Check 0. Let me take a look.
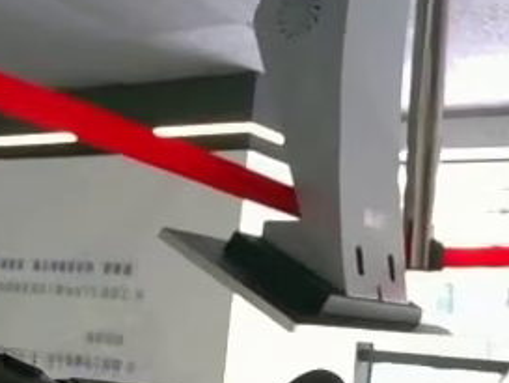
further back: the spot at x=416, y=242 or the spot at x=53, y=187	the spot at x=53, y=187
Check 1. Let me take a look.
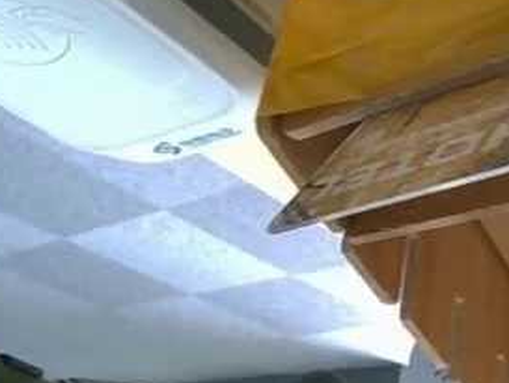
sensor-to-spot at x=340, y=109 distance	0.17 m
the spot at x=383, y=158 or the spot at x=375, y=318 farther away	the spot at x=375, y=318
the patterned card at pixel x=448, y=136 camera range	0.13 m
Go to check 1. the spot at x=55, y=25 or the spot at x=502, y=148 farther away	the spot at x=55, y=25
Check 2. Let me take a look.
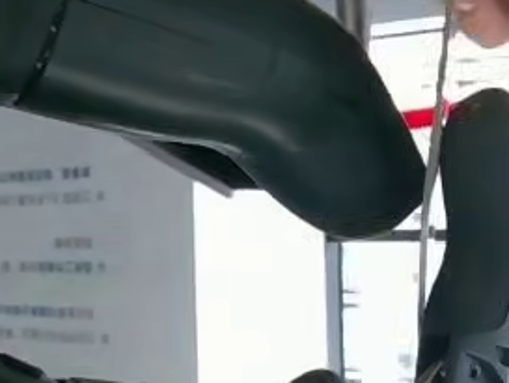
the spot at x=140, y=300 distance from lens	3.57 m
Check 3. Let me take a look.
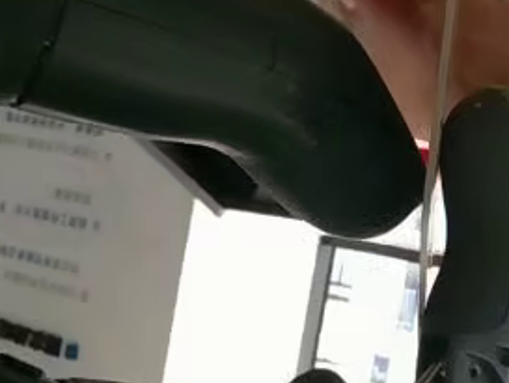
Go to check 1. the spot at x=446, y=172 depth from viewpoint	0.12 m
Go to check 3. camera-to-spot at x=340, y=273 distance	4.15 m
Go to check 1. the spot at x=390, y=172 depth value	0.13 m
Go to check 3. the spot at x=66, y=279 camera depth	3.78 m
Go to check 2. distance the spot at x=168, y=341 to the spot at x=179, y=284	0.24 m
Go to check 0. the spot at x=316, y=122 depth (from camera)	1.39 m
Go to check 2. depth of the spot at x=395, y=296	3.96 m
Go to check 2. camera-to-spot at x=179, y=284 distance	3.45 m
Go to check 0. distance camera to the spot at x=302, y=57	1.44 m
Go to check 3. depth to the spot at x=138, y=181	3.67 m
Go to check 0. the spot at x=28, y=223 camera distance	4.22 m
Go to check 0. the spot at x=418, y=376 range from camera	3.82 m
